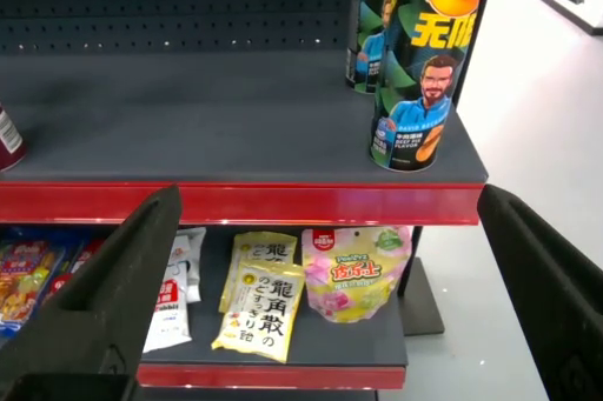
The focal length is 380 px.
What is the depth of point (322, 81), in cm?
49.3
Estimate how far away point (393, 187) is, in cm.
36.3
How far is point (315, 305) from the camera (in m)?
0.75
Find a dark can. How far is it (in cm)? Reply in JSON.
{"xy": [429, 33], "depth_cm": 27.4}
